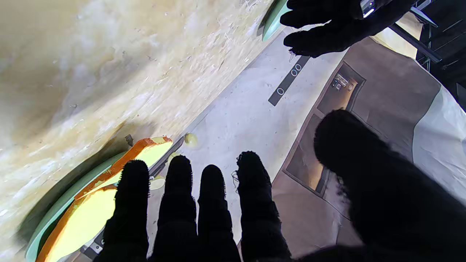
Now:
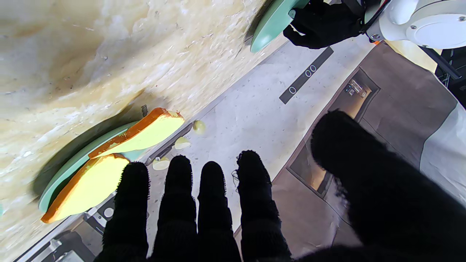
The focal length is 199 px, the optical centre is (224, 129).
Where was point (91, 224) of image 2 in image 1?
[89, 256]
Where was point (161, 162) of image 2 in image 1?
[155, 181]
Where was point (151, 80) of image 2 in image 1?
[131, 112]
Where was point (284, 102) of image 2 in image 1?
[274, 104]
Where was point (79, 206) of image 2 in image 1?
[72, 245]
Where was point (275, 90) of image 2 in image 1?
[263, 93]
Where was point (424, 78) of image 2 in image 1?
[407, 65]
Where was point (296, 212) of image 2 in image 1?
[297, 214]
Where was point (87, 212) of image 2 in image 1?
[83, 246]
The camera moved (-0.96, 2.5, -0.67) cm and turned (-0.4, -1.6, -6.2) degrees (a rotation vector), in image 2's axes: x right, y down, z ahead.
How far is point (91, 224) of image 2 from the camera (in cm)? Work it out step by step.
In image 1: (89, 256)
Lens distortion: small
With the camera's turn undone = (89, 256) rotated by (0.4, 1.6, 6.2) degrees = (85, 237)
Disparity in y = 237 − 224 = 13 px
Pixels from centre = 237 − 129 = 108 px
Depth = (focal length × move down − pixels from centre × move ahead) ÷ disparity = (199 × 2.5 − 108 × (-0.67)) ÷ 13 = (497.5 − (-72.36)) ÷ 13 = 569.86 ÷ 13 = 43.8 cm
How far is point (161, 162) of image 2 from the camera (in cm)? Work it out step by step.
In image 1: (155, 181)
Lens distortion: small
With the camera's turn undone = (155, 181) rotated by (0.4, 1.6, 6.2) degrees = (156, 172)
Disparity in y = 172 − 162 = 10 px
Pixels from centre = 172 − 129 = 43 px
Depth = (focal length × move down − pixels from centre × move ahead) ÷ disparity = (199 × 2.5 − 43 × (-0.67)) ÷ 10 = (497.5 − (-28.81)) ÷ 10 = 526.31 ÷ 10 = 52.6 cm
